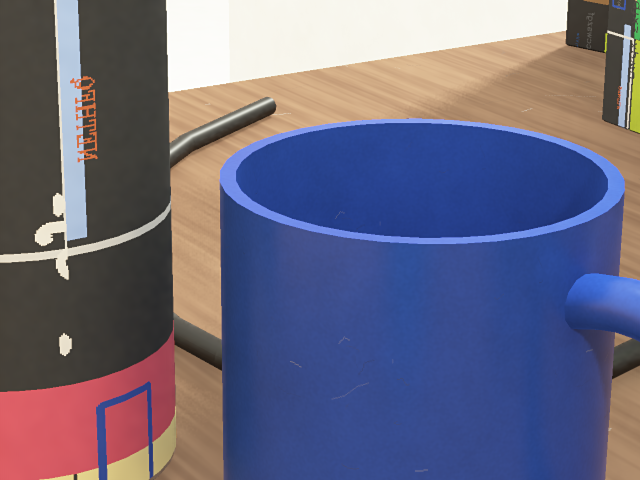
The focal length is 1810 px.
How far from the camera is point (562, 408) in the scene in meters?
0.32

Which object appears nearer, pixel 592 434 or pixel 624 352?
pixel 592 434

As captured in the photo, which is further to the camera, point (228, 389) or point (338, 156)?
point (338, 156)

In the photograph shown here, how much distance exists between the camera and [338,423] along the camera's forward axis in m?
0.32

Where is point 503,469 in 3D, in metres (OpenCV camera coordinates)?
(0.032, 0.041, 0.320)

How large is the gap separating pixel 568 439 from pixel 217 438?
10.7 cm

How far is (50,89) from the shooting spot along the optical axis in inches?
13.22

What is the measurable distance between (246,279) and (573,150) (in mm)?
73

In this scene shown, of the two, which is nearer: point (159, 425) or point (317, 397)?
point (317, 397)

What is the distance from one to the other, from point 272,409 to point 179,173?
0.27 m

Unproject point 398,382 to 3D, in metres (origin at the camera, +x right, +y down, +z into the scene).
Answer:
(0.014, 0.025, 0.311)

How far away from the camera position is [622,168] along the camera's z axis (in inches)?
23.59

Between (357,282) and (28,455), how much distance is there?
9.0 cm

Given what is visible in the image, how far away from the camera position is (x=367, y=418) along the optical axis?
0.32 metres

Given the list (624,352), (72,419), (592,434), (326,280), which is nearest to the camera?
(326,280)

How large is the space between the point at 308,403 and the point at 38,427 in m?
0.07

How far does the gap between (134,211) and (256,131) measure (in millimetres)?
283

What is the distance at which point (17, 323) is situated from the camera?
0.35 m

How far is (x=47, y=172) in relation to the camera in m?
0.34

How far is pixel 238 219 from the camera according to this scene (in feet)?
1.06

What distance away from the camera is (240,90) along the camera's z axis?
68.8cm

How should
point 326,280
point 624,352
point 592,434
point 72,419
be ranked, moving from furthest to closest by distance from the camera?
point 624,352
point 72,419
point 592,434
point 326,280

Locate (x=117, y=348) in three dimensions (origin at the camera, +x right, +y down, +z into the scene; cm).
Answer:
(-4.1, 2.2, 36.1)
